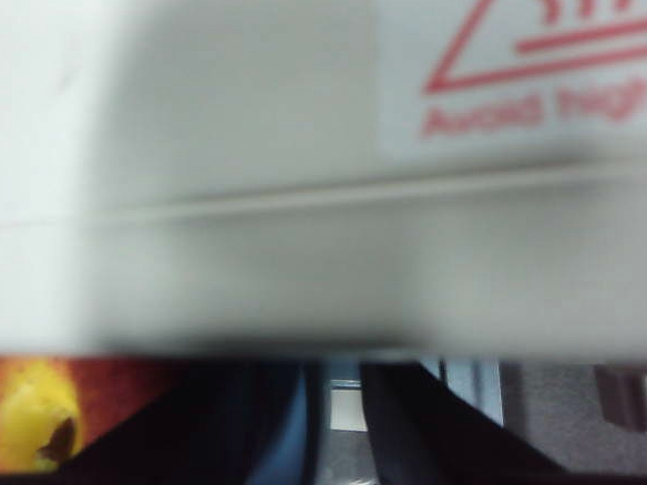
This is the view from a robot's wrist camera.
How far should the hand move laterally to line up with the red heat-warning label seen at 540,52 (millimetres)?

39 mm right.

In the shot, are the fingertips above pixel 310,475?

Yes.

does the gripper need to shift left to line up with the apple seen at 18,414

Yes.

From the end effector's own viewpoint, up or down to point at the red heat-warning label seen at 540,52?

Up.

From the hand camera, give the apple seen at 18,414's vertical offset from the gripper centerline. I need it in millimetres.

8 mm down.

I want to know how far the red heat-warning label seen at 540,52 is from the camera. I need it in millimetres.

About 84 mm.

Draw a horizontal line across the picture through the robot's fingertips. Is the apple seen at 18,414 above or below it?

Below.

